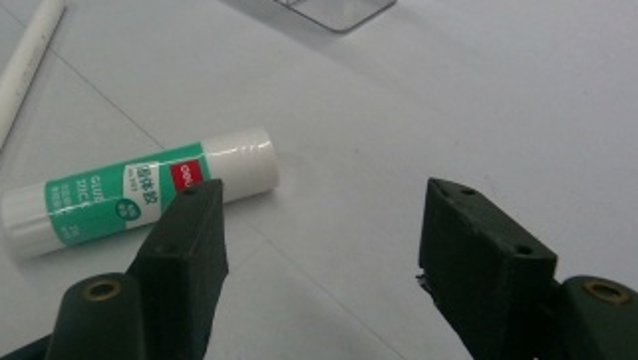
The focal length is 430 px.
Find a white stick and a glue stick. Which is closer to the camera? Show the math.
White stick: at (14, 78), depth ≈ 21.0 cm
Glue stick: at (138, 191), depth ≈ 15.2 cm
Compare the depths: 15.2 < 21.0
Closer: glue stick
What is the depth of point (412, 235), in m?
0.167
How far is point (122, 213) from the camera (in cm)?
15.3
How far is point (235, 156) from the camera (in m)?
0.161
